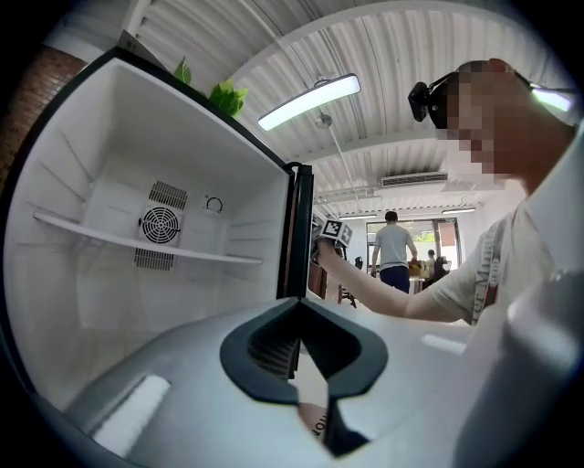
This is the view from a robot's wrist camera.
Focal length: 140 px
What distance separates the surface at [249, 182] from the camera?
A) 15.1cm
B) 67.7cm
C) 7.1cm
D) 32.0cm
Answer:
D
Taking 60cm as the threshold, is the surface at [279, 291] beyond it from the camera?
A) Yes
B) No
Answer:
B
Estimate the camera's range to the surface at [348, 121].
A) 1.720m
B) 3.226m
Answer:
A
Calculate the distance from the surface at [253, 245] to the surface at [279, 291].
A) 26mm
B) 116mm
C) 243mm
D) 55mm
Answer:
B
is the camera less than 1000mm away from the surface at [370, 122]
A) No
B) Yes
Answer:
A
